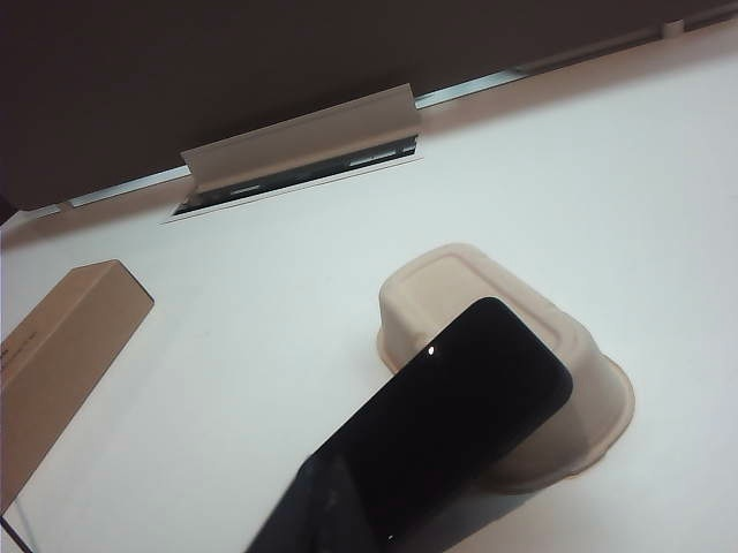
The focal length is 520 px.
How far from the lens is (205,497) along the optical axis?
35.4 centimetres

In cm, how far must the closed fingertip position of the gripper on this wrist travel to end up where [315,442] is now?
27.5

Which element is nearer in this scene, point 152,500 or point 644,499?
point 644,499

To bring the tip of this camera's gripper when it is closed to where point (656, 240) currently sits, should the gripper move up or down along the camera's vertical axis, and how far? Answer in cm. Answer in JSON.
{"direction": "up", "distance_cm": 6.3}

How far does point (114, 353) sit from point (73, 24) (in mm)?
497

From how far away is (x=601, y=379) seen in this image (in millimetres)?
287

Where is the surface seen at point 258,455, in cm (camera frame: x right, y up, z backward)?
(-8.1, -12.6, -36.6)

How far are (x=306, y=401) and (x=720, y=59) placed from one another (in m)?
0.56

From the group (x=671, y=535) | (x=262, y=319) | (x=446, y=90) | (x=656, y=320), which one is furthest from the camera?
(x=446, y=90)

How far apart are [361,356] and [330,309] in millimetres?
75

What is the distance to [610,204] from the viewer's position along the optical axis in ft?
1.45

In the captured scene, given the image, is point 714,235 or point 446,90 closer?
point 714,235

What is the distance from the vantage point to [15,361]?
452mm

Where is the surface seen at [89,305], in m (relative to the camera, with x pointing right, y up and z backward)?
(-0.275, -0.030, -0.507)

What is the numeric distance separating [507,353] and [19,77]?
879 mm

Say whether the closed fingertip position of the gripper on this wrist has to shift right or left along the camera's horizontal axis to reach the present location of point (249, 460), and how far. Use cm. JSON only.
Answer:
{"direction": "left", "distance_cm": 7.9}

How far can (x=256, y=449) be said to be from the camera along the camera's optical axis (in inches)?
14.60

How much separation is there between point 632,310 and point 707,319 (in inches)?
1.67

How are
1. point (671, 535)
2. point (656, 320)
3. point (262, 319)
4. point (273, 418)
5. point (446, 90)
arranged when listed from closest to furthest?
point (671, 535) → point (656, 320) → point (273, 418) → point (262, 319) → point (446, 90)

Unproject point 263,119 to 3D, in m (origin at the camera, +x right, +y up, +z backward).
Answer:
(-0.168, 0.234, -0.789)

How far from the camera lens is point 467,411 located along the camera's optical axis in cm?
25.9

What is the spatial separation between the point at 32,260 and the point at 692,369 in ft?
2.98

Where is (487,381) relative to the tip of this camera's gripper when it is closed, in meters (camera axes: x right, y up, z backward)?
(0.064, -0.016, -0.165)

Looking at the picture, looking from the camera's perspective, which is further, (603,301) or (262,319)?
(262,319)

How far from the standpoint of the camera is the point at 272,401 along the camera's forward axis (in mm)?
403

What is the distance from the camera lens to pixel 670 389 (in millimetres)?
298

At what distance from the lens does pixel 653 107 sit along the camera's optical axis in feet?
1.76
